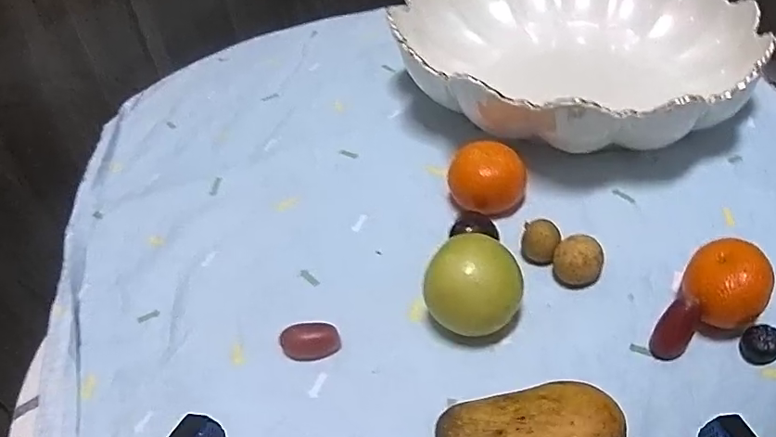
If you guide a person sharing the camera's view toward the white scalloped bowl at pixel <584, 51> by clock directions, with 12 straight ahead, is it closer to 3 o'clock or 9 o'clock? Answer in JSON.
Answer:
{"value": "3 o'clock"}
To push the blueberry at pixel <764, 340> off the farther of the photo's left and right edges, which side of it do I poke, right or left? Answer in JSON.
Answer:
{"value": "right"}
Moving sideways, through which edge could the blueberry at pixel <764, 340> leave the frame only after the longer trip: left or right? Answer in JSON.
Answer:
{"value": "left"}
